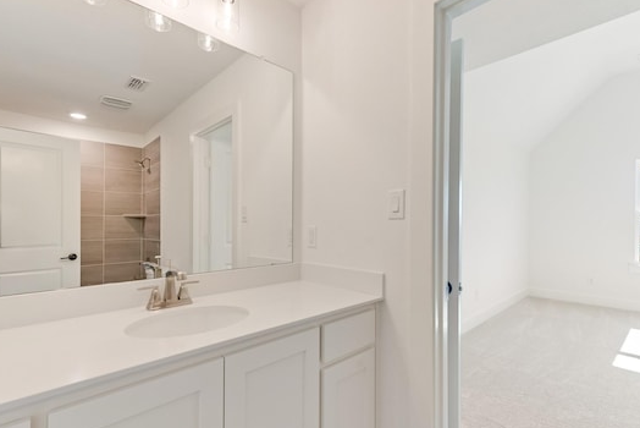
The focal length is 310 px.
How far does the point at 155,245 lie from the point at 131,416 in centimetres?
79

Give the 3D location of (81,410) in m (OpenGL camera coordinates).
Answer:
(-0.52, -0.43, -0.66)

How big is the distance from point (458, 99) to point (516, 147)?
4008 millimetres

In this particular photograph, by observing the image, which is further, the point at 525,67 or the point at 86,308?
the point at 525,67

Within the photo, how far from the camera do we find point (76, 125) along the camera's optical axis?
1.21m

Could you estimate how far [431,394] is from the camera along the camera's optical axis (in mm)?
1188

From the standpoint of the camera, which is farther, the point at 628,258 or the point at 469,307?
the point at 628,258

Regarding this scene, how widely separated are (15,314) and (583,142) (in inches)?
248

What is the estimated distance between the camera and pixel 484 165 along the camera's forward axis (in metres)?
3.86

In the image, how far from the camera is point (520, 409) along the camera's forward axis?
197 centimetres

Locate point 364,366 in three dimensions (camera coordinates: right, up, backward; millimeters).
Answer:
(185, -639, -1294)

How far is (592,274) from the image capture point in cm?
463

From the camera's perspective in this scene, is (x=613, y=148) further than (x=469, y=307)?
Yes

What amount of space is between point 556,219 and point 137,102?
5787mm

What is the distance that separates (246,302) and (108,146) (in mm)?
860

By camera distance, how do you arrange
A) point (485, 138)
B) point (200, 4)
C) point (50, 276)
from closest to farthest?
point (50, 276) < point (200, 4) < point (485, 138)

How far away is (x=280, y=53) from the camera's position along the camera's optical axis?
5.88ft

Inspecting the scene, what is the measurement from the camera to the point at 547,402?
205 cm

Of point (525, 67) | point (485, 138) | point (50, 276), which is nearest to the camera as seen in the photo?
point (50, 276)

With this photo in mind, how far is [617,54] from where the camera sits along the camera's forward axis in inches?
148

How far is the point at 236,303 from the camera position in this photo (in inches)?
51.3

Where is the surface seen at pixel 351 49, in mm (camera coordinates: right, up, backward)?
(149, 795, -1570)

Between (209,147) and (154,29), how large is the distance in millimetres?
531
